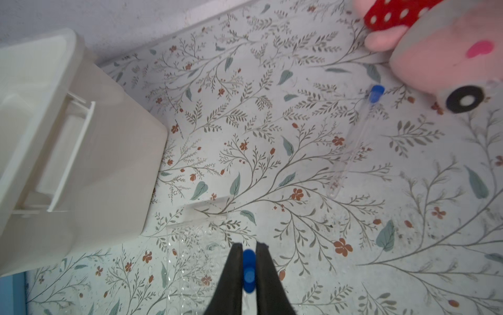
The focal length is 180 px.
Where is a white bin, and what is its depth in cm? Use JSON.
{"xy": [82, 142], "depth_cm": 15.7}
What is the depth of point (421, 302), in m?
0.179
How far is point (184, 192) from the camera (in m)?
0.286
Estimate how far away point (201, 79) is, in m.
0.349
